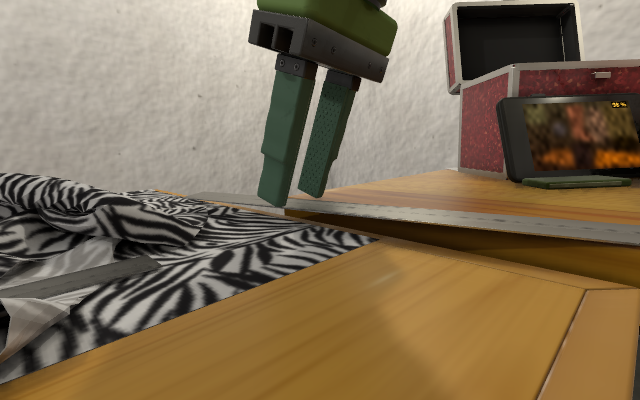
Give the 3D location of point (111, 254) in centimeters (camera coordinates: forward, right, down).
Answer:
(19.5, -12.6, 3.3)

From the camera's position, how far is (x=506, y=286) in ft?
0.47

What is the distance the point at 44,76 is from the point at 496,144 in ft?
5.25

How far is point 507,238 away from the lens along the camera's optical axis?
185 millimetres

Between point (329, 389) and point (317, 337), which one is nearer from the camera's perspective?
point (329, 389)

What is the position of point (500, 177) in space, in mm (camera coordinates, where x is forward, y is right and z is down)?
(405, 227, -28)

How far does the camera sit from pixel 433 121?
5.881 feet

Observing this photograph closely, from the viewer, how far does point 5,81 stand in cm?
118.1

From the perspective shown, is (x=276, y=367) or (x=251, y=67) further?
(x=251, y=67)

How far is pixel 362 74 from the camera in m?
0.24

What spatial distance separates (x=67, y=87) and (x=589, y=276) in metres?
1.70

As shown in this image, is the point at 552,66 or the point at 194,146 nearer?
the point at 552,66

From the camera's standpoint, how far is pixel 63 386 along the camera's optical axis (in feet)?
0.30

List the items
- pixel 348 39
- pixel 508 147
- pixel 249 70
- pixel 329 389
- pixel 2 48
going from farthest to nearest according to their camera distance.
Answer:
pixel 249 70 > pixel 2 48 > pixel 508 147 > pixel 348 39 > pixel 329 389

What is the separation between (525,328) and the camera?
0.11 meters

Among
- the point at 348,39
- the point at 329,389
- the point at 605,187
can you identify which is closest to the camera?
the point at 329,389

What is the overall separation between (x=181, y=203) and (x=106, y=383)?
0.34 m

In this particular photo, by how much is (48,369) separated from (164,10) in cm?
183.6

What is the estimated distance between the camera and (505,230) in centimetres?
17.6

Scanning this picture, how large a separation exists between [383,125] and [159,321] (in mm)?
2027

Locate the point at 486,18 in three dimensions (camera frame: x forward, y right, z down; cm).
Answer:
(55.4, 28.7, -31.2)

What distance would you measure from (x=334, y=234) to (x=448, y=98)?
172.1 centimetres

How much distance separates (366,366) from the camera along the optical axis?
96 millimetres
